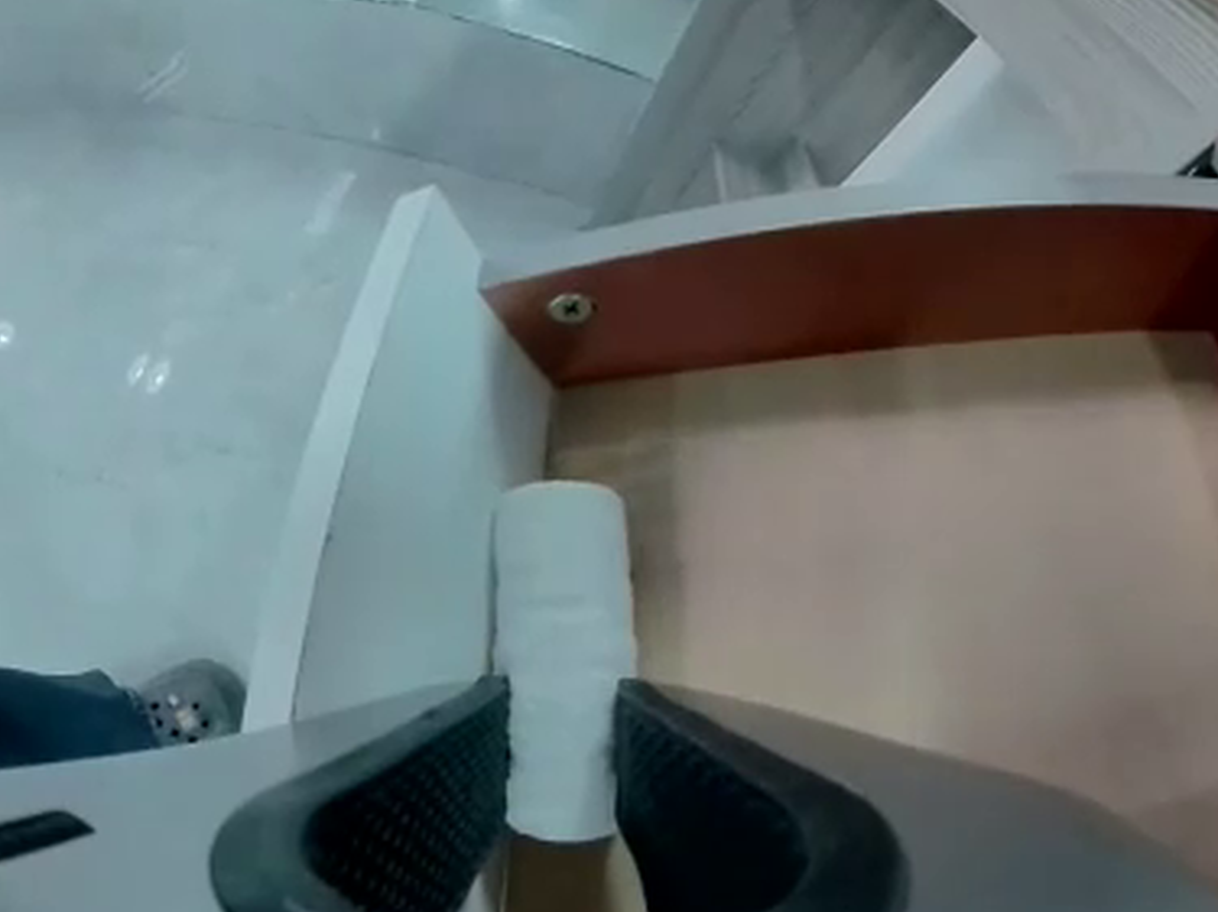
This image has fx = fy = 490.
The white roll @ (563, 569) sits 4.4 in from the camera.
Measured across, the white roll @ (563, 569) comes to 1.3 in.
